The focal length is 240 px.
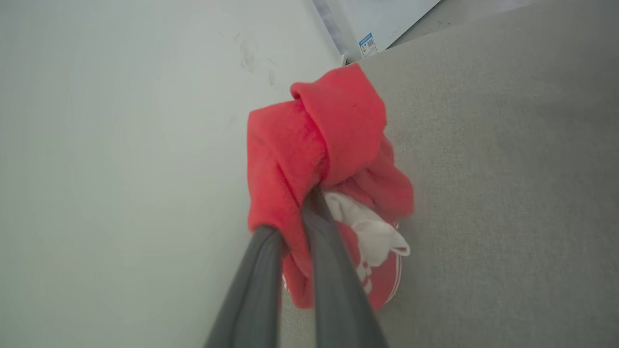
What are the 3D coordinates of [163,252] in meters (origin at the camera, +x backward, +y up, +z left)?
(-0.413, -0.150, 0.255)

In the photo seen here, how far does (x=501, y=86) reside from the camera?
320mm

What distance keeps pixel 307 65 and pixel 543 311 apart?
80.5cm

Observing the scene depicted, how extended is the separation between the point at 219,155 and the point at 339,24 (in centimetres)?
85.8

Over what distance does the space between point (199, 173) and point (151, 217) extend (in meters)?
0.117

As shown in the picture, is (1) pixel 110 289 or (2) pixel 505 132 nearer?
(2) pixel 505 132

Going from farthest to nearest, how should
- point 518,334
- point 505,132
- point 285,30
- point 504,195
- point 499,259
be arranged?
point 285,30
point 505,132
point 504,195
point 499,259
point 518,334

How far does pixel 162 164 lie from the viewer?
0.422m

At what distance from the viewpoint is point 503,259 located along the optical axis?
20.4cm

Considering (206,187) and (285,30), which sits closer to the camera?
(206,187)

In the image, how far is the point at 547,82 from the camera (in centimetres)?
29.1

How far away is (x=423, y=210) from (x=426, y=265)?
61 mm

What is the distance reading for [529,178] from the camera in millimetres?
233

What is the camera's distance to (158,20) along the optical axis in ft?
1.417

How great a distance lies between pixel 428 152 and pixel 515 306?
0.599 feet

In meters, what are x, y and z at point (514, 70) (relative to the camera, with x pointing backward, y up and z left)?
(-0.327, 0.141, -0.297)

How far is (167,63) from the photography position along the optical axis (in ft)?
1.441

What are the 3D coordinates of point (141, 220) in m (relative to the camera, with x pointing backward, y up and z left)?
(-0.390, -0.088, 0.279)

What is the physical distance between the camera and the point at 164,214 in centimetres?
41.8

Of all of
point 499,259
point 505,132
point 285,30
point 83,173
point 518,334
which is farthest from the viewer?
point 285,30

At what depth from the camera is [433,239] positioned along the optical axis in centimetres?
24.3

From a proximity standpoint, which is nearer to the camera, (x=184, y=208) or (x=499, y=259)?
(x=499, y=259)

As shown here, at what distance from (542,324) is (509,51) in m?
0.381
